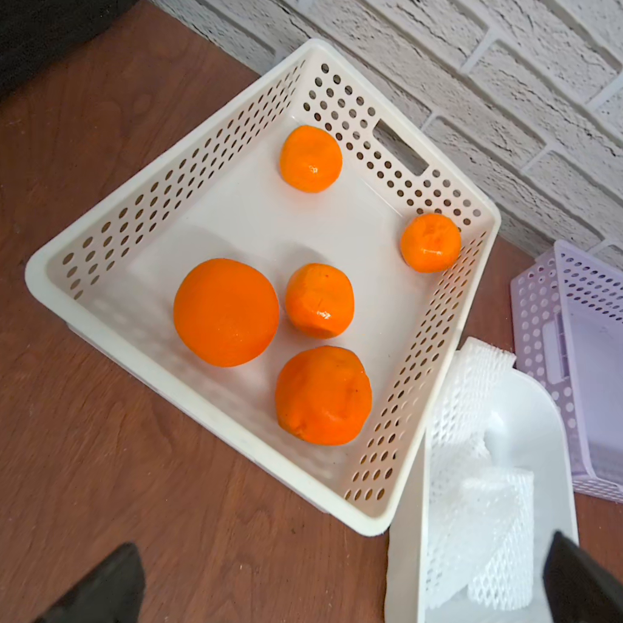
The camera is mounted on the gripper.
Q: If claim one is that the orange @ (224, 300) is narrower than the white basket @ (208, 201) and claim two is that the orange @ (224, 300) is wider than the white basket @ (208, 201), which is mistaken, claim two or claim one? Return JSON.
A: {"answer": "claim two"}
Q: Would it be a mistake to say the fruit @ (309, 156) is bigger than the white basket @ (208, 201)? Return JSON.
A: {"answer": "yes"}
